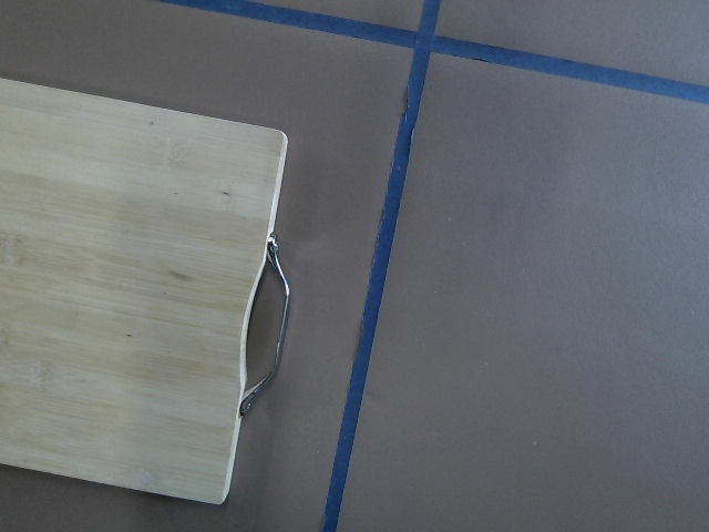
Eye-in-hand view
Input: the camera and the spot at x=400, y=365 more than 74 cm apart? Yes or no?
Output: No.
Input: How much distance lies between the spot at x=466, y=227 and the spot at x=21, y=220, point to point in centimetres? Just the number.
Output: 28.0
Input: Measure the spot at x=656, y=284 to the spot at x=400, y=365, straight line. Answer in centimetres. Just the number.
Output: 17.3
Input: Tell me the distance from the viewpoint to the spot at x=369, y=101. Answer in centimetres. Just the number.
Output: 32.3
Input: From this vantage point, how far off is the spot at x=21, y=220 in centimetres? Just the number.
Output: 31.8
Input: i need the depth for the spot at x=64, y=407
Answer in centimetres. Just the number.
Output: 32.8
